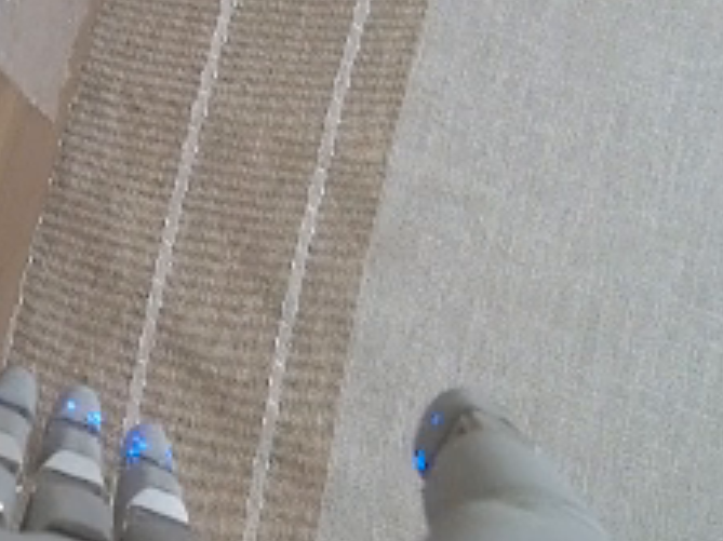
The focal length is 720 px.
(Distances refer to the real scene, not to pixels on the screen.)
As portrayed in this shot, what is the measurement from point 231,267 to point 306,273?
6.2 cm

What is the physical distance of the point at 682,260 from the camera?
0.723 meters

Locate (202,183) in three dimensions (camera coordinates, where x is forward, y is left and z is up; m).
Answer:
(0.584, 0.130, 0.066)

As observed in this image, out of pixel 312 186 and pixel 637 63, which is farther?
pixel 637 63

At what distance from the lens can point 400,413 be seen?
60.8cm

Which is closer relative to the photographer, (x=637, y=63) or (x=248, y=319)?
(x=248, y=319)

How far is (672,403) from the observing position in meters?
0.692

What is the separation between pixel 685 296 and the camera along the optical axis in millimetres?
717

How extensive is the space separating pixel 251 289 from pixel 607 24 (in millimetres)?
385

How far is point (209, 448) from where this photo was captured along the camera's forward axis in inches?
21.43

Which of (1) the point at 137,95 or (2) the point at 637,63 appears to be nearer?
(1) the point at 137,95

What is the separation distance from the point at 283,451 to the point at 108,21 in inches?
13.87

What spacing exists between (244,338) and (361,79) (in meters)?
0.227

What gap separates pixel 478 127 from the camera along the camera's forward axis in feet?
2.234

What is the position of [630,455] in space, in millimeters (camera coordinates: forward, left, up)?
(670, -206, -144)

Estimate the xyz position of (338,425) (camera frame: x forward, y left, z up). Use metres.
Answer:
(0.588, 0.021, -0.115)

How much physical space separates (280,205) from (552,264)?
233mm

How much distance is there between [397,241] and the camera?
2.087 feet

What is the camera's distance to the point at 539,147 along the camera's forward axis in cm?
69.7

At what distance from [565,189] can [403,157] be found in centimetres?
14.1

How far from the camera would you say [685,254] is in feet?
2.380
